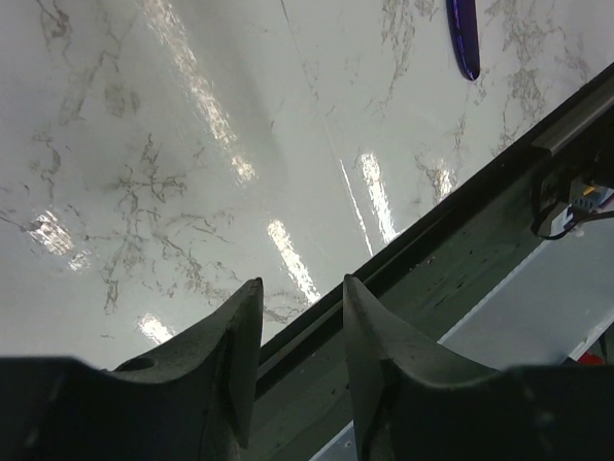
How far away from the viewer does the spot at (276, 200) sit?
A) 21.6 cm
B) 41.9 cm
C) 81.3 cm

A) 21.6 cm

How far away from the viewer does the spot at (518, 335) sit?
A) 16.1 cm
B) 28.9 cm
C) 51.8 cm
D) 93.1 cm

C) 51.8 cm

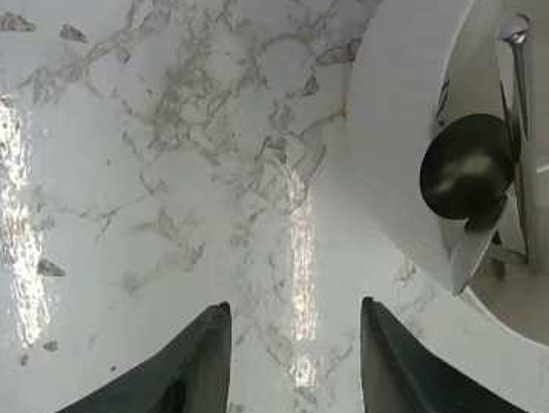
How far away from the viewer does the spot at (262, 91) sit?
A) 15.8 cm
B) 24.5 cm
C) 38.1 cm

B) 24.5 cm

How far away from the viewer does the spot at (235, 349) sit?
A) 48.4 cm
B) 26.8 cm
C) 14.9 cm

B) 26.8 cm

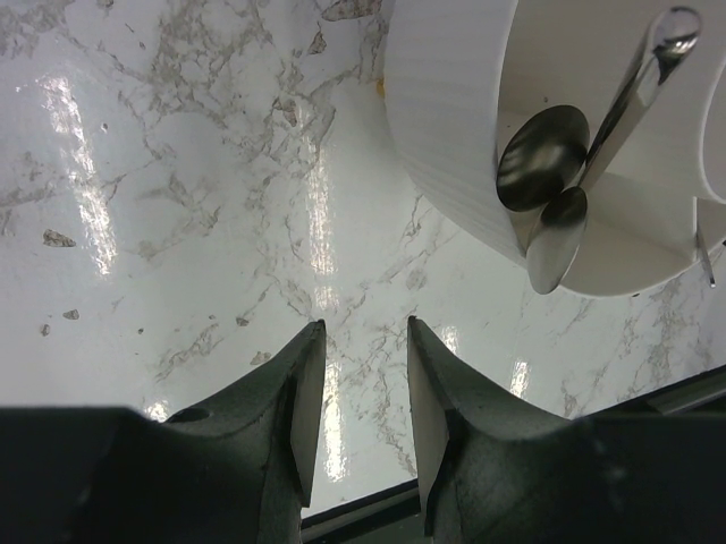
How far away from the viewer does the spot at (397, 494) sit?
A) 18.6 cm
B) 10.5 cm
C) 32.7 cm

C) 32.7 cm

How far away from the viewer does the spot at (320, 296) sit?
A) 7.6 cm
B) 15.8 cm
C) 22.8 cm
D) 11.0 cm

C) 22.8 cm

